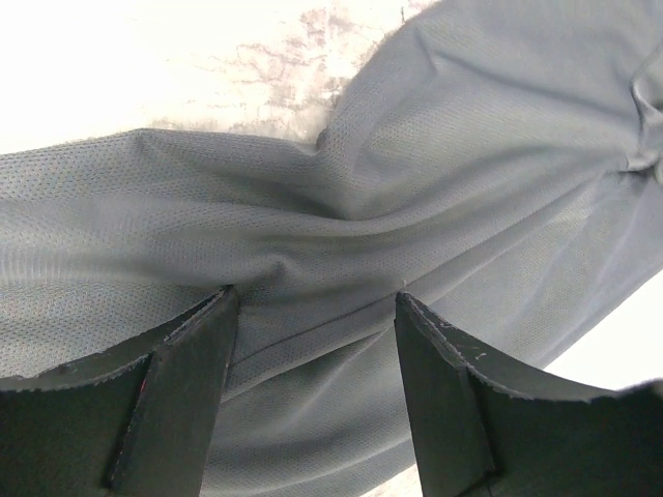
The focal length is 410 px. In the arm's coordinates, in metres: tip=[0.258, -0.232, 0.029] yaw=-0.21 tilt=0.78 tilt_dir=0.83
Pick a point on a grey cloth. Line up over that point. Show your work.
Grey cloth: at (478, 176)
Going straight down, the gripper lands at: (304, 291)
Offset right in the image ≈ 0.080 m
Offset up in the image ≈ 0.044 m
Image right, in the arm's axes = (cos(yaw), sin(yaw)) = (cos(-0.21), sin(-0.21)) = (0.978, -0.208)
Image up, in the arm's axes = (-sin(yaw), cos(yaw)) = (0.208, 0.978)
Move = offset right × image right + offset up × image up = 0.080 × (0.978, -0.208) + 0.044 × (0.208, 0.978) = (0.087, 0.026) m
Goal = tip + move = (0.258, -0.232) + (0.087, 0.026) = (0.345, -0.206) m
Distance to move = √(0.087² + 0.026²) = 0.091 m
Lined up before the move (within 0.02 m)? 0.091 ≥ 0.02, so no
